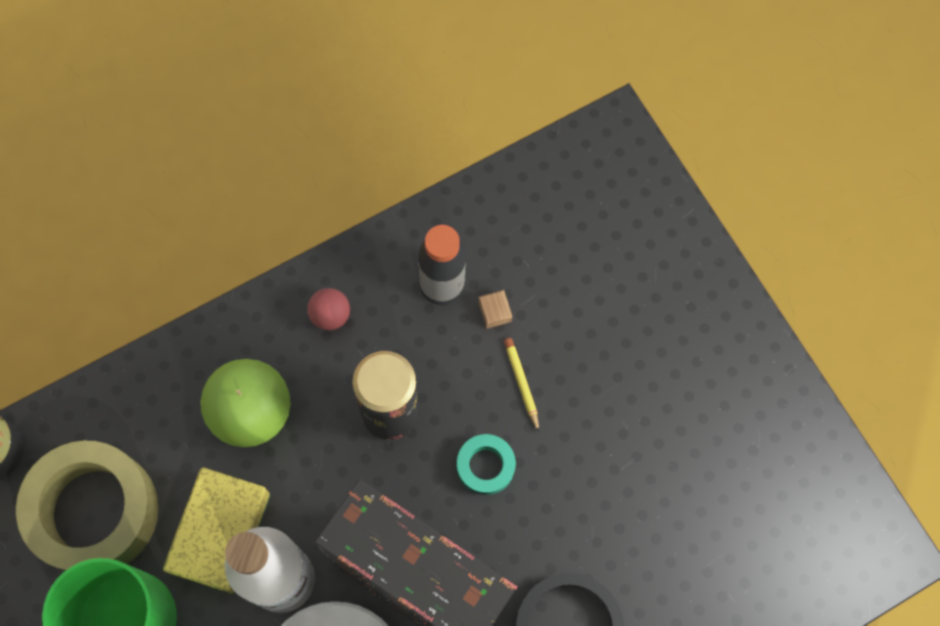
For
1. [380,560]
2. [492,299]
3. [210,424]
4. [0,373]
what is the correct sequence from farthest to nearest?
[0,373] → [492,299] → [210,424] → [380,560]

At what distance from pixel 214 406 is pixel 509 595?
334 millimetres

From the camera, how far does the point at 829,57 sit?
2068 mm

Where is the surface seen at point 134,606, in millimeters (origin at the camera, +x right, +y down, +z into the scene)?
(-302, 265, 1164)

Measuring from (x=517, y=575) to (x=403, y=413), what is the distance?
0.634ft

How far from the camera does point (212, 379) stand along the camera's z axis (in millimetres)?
1166

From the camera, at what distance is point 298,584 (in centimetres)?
106.9

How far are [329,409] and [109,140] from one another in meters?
0.954

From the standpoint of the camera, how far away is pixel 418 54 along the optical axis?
205.3cm

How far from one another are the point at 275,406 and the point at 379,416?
4.29 inches

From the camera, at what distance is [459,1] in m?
2.081

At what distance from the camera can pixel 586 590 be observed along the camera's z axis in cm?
117.3

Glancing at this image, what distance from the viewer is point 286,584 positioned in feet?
3.389

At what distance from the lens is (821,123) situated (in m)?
2.035

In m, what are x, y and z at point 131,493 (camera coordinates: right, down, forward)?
(-0.300, 0.160, 1.149)

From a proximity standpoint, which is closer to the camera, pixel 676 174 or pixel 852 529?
pixel 852 529

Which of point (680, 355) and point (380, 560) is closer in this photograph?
point (380, 560)
